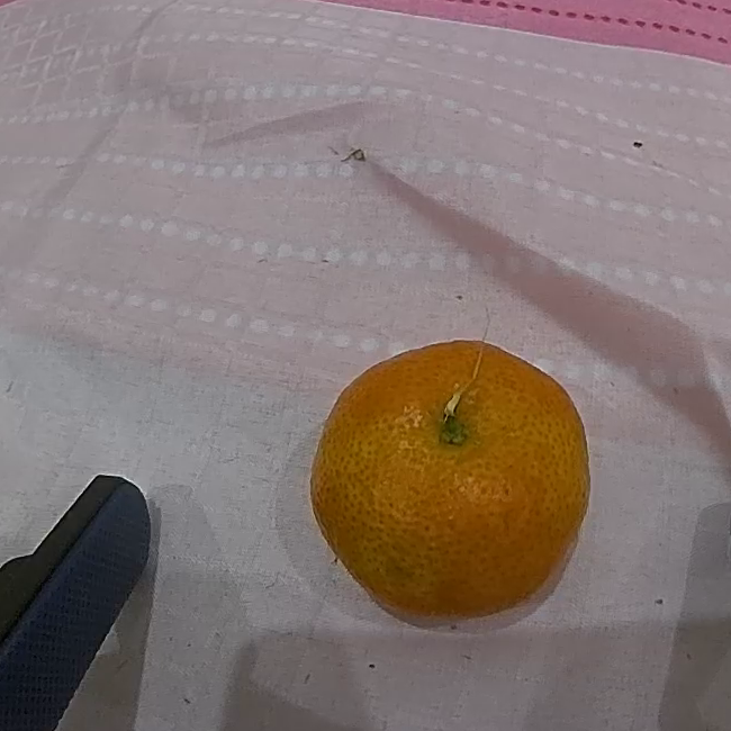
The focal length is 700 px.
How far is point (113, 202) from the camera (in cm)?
15.0
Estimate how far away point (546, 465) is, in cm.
9.3
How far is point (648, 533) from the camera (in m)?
0.108
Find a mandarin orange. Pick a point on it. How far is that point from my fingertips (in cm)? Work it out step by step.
Where the fingertips would meet: pixel (442, 474), depth ~ 12.9 cm
Mandarin orange: pixel (452, 478), depth ~ 8.9 cm
Forward = object depth - fingertip depth = 8.9 - 12.9 = -4.0 cm
Right of the fingertips ~ 0.1 cm
Down from the fingertips ~ -1.1 cm
Total distance = sqrt(forward**2 + right**2 + down**2) = sqrt((-4.0)**2 + 0.1**2 + (-1.1)**2) = 4.1 cm
